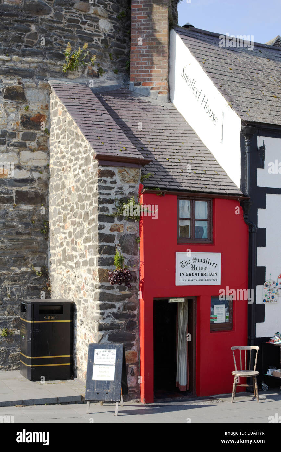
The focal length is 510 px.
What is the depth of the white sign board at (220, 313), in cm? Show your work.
Opposite edges: (219, 304), (220, 323)
Physical span ≈ 36.3 cm
Span in pixels = √((220 − 219)² + (323 − 304)²) = 19 px
Depth = focal length × physical span / span in pixels = 510 × 36.3 / 19 = 974.4 cm
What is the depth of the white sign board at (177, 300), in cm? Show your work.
Opposite edges: (168, 300), (185, 300)
Physical span ≈ 31.2 cm
Span in pixels = 185 − 168 = 17 px
Depth = focal length × physical span / span in pixels = 510 × 31.2 / 17 = 936.0 cm
